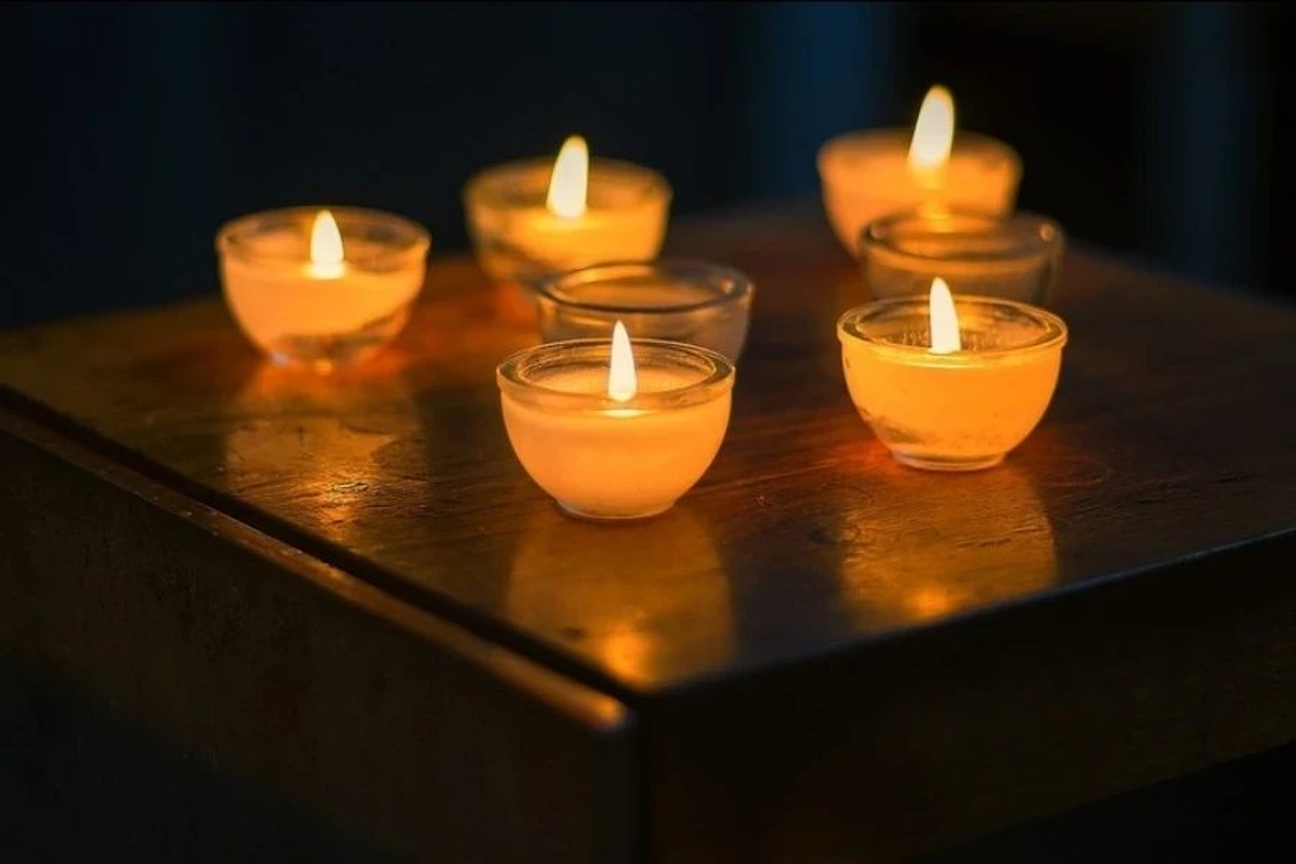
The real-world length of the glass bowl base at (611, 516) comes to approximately 2.9 cm.
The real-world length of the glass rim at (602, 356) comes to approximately 6.1 cm.
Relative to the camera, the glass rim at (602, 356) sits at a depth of 81.8 cm.
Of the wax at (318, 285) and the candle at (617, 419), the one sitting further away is the wax.
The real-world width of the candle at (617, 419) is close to 5.5 cm.
